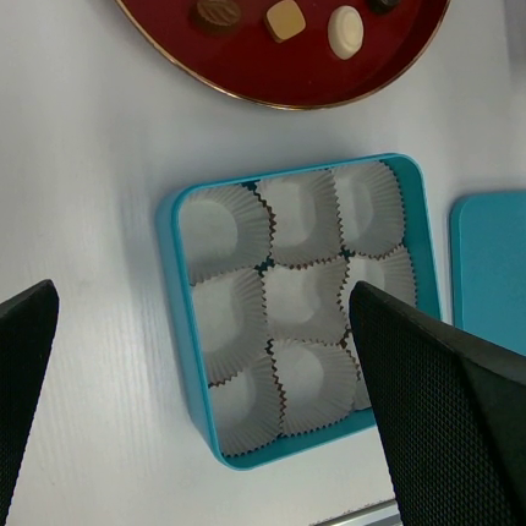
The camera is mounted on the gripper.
Query: Which half of the photo, right or left, would you crop off to keep the part of the blue box seen at [417, 241]?
Result: left
Query: Which half, top or bottom, does the blue box seen at [417, 241] occupy after the frame is given a three-quarter turn anticlockwise?
Result: bottom
